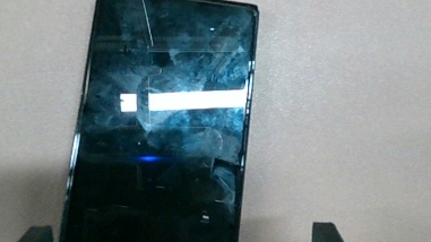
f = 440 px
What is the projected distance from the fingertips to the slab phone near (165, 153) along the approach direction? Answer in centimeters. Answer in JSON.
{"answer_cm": 1.2}
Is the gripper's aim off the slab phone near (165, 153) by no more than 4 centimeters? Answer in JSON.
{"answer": true}
